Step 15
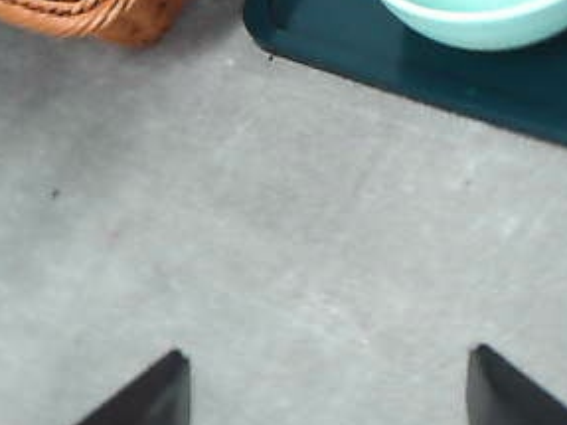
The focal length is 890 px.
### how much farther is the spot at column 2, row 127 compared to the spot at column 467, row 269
around 114 millimetres

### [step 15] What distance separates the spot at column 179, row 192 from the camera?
around 409 millimetres

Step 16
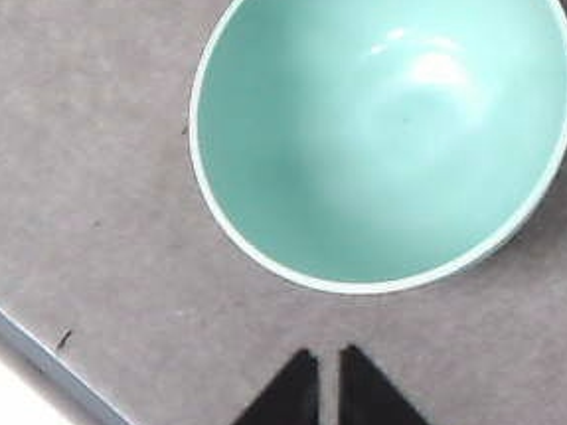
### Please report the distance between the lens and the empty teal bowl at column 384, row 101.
around 317 millimetres

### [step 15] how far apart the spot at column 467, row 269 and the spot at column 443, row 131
around 64 millimetres

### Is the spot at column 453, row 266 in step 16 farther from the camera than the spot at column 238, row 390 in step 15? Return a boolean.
false

